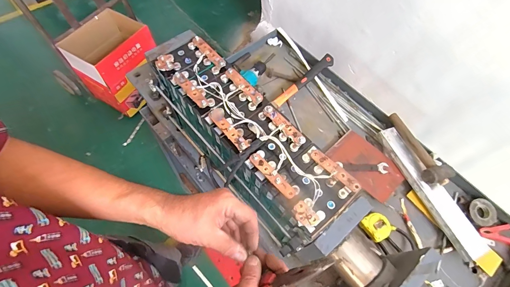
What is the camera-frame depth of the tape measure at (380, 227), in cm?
76.2
